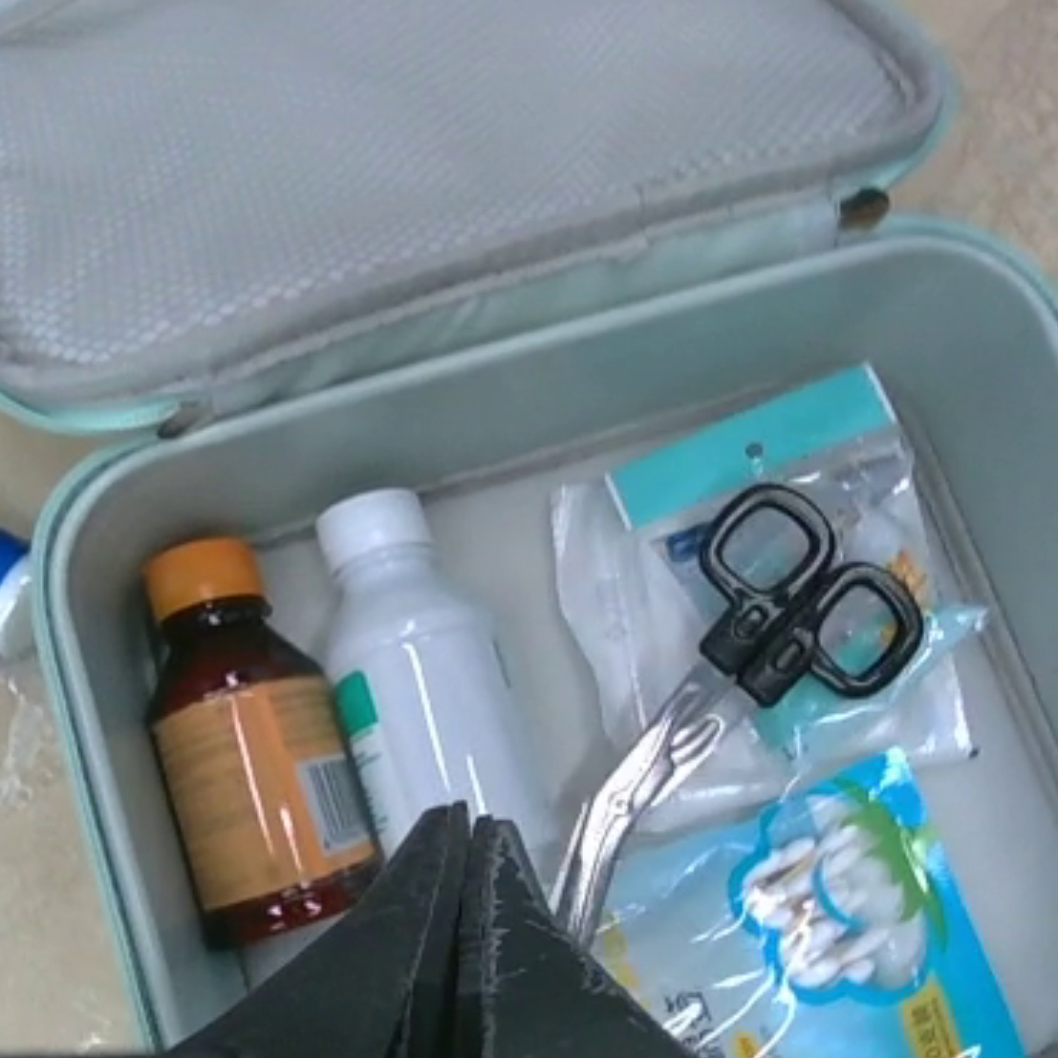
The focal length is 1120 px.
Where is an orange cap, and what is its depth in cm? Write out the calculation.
Pixel: (216, 569)
Endpoints: (148, 588), (257, 559)
Size in pixels = √((257 - 148)² + (588 - 559)²) = 113 px
Real size ≈ 2.8 cm
Depth = focal length · real size / size in pixels = 1120 · 2.8 / 113 = 27.8 cm
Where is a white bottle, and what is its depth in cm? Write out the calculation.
Pixel: (428, 706)
Endpoints: (341, 709), (499, 659)
Size in pixels = √((499 - 341)² + (709 - 659)²) = 166 px
Real size ≈ 4.1 cm
Depth = focal length · real size / size in pixels = 1120 · 4.1 / 166 = 27.7 cm
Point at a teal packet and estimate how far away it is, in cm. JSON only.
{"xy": [795, 941], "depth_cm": 29.2}
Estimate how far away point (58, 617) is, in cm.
23.6
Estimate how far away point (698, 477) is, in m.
0.307
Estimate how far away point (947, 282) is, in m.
0.283
